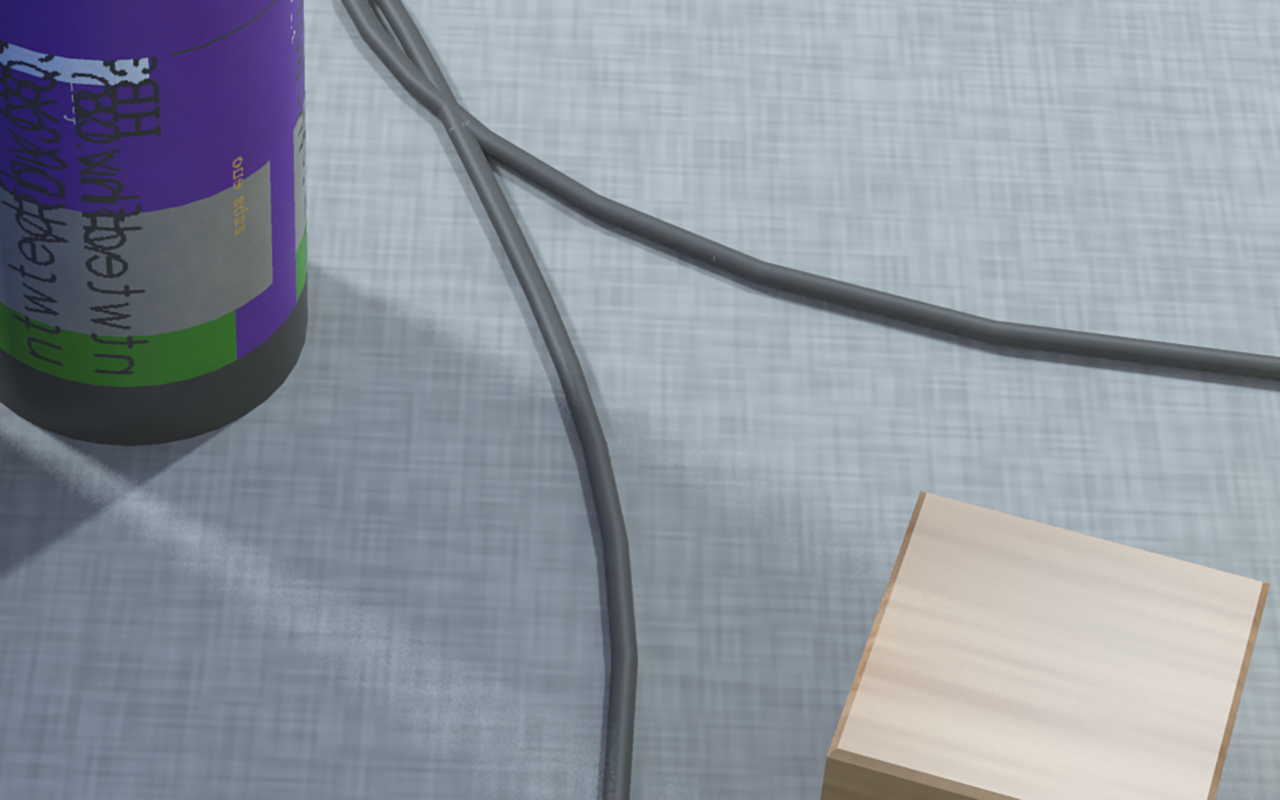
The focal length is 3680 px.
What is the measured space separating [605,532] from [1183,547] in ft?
0.329

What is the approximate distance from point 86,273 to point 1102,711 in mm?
186

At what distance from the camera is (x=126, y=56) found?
1.885 feet

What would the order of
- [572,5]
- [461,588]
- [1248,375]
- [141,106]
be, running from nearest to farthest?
1. [141,106]
2. [461,588]
3. [1248,375]
4. [572,5]

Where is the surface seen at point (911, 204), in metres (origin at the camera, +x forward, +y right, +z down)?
(0.692, 0.051, -0.037)

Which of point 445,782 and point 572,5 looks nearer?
point 445,782

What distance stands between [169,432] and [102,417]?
0.040 ft

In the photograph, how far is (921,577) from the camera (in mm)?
555

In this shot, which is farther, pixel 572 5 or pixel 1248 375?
pixel 572 5

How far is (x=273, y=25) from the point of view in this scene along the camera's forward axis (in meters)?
0.590

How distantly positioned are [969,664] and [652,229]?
0.520 ft

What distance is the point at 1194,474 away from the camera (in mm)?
649

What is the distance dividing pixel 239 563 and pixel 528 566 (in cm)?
4.9

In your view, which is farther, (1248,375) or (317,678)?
(1248,375)

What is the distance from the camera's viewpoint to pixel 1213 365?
663mm

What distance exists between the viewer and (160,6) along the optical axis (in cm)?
56.9

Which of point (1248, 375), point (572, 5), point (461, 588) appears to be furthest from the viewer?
point (572, 5)

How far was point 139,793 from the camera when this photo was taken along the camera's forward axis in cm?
58.8

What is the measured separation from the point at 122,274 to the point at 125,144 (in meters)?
0.029

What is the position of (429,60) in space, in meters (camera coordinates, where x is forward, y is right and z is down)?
(0.706, -0.040, -0.065)

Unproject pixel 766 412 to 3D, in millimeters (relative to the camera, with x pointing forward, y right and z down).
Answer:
(653, 22, 2)

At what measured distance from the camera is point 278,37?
594 millimetres

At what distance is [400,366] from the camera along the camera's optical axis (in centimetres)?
65.6
